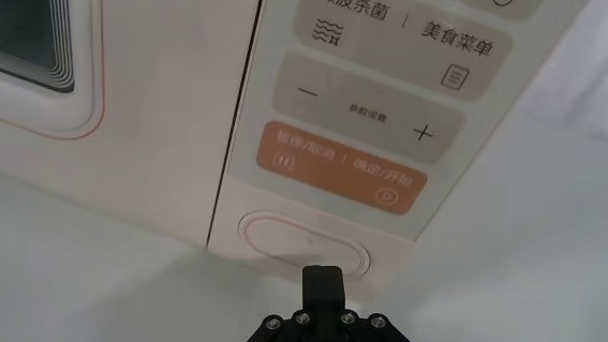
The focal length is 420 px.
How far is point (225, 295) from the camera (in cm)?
19.6
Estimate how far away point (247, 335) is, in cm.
18.5
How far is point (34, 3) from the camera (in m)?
0.142
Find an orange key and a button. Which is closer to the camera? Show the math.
Orange key: at (332, 171), depth ~ 15.0 cm
Button: at (304, 241), depth ~ 17.6 cm
Compare the depths: 15.0 < 17.6
Closer to the camera: orange key
